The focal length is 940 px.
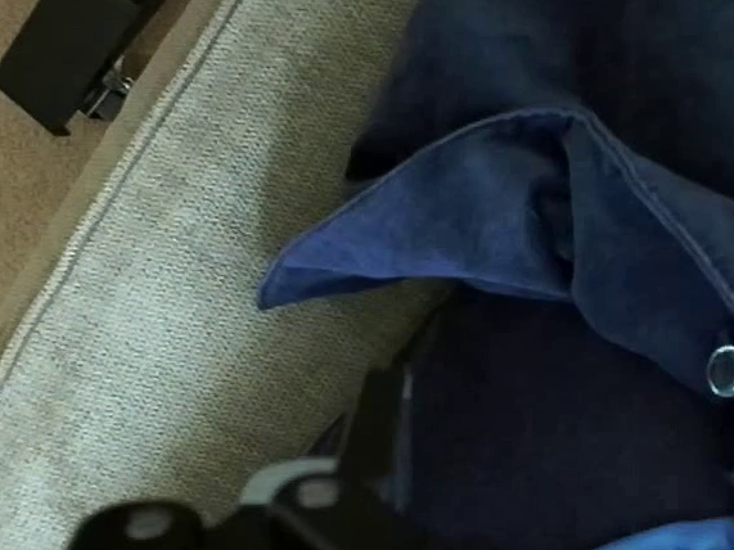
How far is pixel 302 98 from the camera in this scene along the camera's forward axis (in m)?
0.470

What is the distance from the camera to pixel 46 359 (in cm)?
49.9

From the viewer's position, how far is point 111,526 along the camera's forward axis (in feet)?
0.360

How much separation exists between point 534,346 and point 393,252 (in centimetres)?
7.0

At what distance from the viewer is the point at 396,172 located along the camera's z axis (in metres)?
0.374

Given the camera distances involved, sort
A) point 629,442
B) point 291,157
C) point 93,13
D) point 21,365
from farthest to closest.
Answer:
point 93,13
point 21,365
point 291,157
point 629,442

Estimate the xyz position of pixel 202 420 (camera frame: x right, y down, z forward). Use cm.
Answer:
(-8.2, 7.4, 48.8)

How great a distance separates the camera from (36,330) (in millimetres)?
501

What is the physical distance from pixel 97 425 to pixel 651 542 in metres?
0.287

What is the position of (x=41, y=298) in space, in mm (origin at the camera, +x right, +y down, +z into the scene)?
(-162, 12, 499)

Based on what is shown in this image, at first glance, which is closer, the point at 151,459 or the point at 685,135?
the point at 685,135

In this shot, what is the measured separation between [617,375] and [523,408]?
0.040 m

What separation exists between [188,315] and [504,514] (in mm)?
200

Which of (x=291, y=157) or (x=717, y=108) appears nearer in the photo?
(x=717, y=108)

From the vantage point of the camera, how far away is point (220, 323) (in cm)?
48.2

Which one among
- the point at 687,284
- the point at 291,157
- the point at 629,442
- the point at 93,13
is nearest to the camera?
the point at 687,284

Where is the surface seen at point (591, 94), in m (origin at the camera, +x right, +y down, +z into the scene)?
(0.095, -0.077, 0.394)

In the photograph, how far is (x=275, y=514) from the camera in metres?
0.112

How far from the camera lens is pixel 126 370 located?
0.490m

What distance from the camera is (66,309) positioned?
1.629 feet

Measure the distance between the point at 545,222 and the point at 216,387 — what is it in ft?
0.676

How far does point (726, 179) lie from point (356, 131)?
0.196 metres
